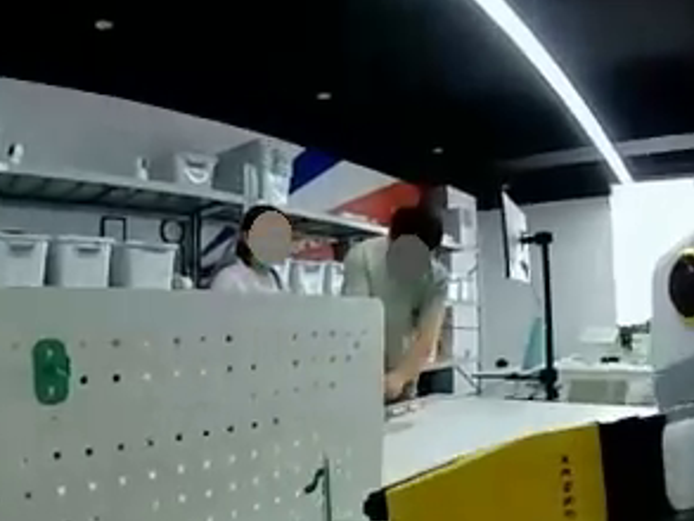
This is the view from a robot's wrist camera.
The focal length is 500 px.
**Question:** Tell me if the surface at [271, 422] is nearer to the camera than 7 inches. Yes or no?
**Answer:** no

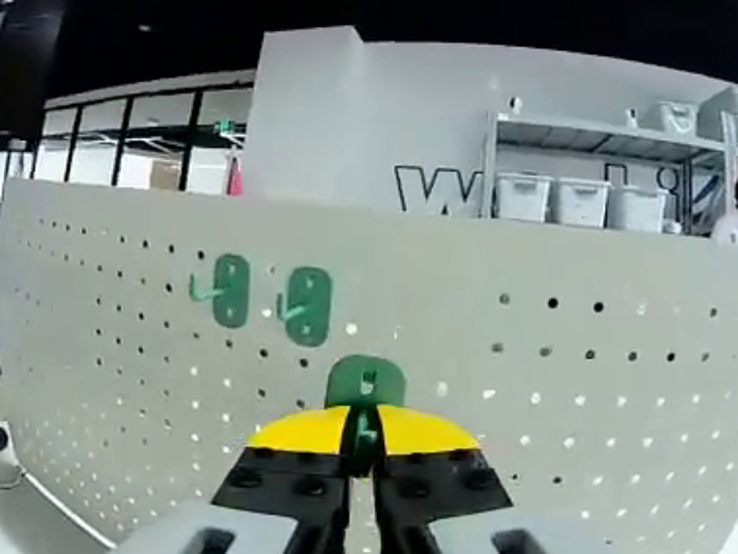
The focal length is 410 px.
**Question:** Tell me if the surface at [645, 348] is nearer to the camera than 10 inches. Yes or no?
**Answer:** yes

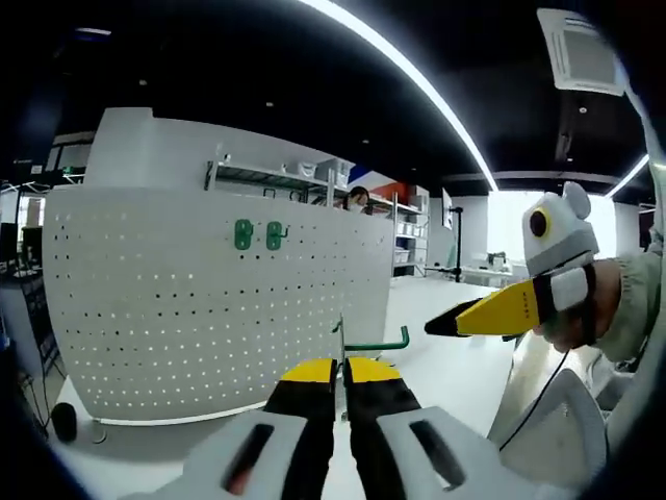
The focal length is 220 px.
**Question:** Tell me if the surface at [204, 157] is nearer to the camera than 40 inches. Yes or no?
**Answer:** no

